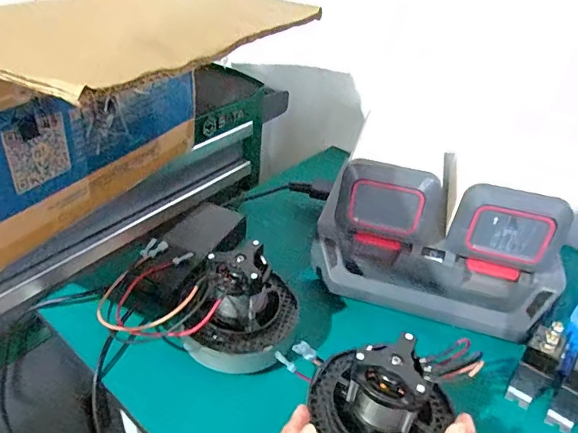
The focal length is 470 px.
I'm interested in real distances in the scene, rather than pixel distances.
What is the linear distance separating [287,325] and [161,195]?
1.080 feet

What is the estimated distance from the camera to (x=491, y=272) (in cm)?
54.1

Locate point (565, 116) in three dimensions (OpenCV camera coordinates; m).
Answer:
(0.503, -0.183, 0.866)

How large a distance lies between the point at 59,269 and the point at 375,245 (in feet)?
1.325

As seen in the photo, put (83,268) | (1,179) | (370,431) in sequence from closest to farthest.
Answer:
(1,179)
(370,431)
(83,268)

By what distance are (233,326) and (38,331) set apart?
0.303m

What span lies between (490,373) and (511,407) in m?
0.036

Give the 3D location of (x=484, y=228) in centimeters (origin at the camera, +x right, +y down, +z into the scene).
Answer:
(21.2, 1.3, 51.3)

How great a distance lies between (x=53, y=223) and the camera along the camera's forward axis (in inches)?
16.62

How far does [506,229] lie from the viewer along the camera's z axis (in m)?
0.508

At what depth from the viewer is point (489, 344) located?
0.517m

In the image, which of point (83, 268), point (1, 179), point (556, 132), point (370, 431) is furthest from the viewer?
point (556, 132)

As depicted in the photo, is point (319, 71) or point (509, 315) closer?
point (509, 315)

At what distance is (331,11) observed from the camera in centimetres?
101.4

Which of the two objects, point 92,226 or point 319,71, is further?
point 319,71

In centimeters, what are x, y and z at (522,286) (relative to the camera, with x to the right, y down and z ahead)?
(26.3, 7.9, 53.5)

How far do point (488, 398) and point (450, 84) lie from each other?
23.74 inches

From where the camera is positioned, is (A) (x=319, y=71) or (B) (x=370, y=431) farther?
(A) (x=319, y=71)

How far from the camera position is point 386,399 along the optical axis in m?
0.367

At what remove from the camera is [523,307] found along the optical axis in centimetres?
52.4

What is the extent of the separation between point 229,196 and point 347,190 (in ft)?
1.116

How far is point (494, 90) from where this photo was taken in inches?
34.43

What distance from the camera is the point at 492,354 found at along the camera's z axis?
1.681 ft
